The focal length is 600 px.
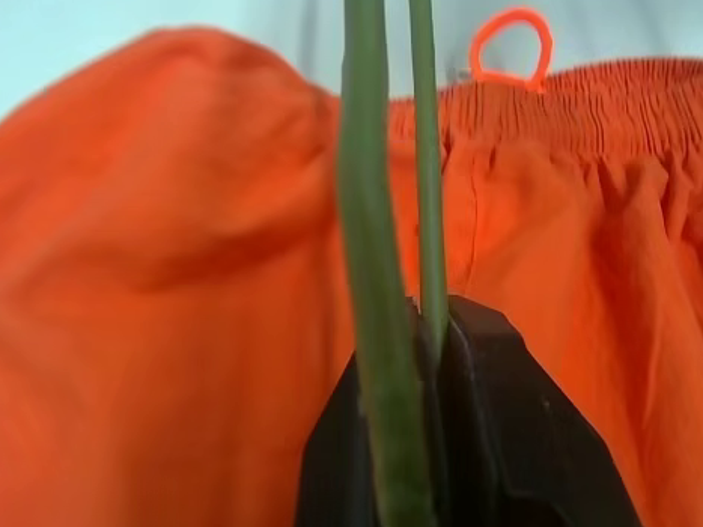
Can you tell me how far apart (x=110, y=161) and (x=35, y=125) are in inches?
1.02

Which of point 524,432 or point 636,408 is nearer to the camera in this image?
point 524,432

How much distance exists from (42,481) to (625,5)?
12.12 inches

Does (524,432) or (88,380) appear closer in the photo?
(524,432)

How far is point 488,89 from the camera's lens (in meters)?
0.202

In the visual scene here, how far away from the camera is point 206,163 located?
170 millimetres

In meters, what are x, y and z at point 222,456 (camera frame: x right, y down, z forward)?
(-0.032, 0.048, 0.149)

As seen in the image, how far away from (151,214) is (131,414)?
0.170 ft

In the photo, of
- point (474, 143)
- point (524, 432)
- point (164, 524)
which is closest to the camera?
point (524, 432)

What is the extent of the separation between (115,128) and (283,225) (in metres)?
0.058

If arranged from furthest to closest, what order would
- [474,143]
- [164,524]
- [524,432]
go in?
[474,143]
[164,524]
[524,432]

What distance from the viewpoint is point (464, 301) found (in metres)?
0.085

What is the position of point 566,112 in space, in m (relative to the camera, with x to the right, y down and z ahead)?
(0.075, -0.053, 0.202)

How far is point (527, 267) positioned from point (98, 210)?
118 millimetres

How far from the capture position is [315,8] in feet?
0.917

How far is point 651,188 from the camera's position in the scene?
0.184m

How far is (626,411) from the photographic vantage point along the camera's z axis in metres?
0.151

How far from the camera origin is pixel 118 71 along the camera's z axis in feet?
0.599

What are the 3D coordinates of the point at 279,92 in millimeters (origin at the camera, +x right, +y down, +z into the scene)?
(-22, -54, 188)

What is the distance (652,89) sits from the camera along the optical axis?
0.209 m

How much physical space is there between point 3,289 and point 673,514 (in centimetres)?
17.6

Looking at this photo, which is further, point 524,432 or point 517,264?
point 517,264

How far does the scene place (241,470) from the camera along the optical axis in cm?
14.7
